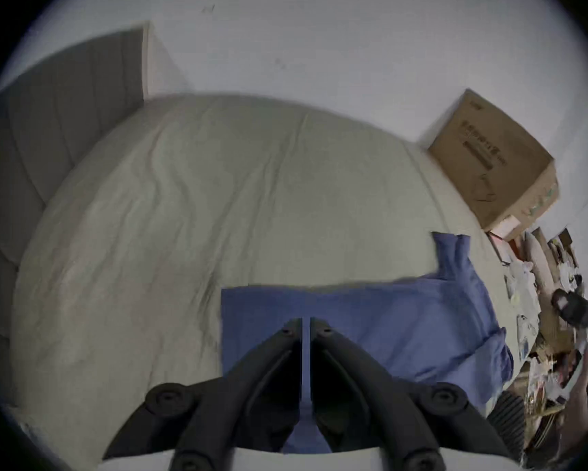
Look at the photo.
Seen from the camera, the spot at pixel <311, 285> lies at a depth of 25.4 centimeters.
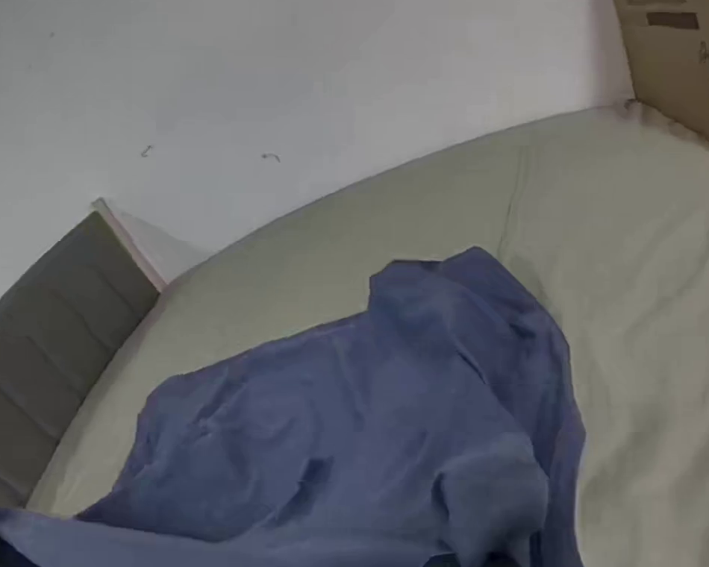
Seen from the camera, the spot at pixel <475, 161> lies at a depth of 82.5 centimeters.
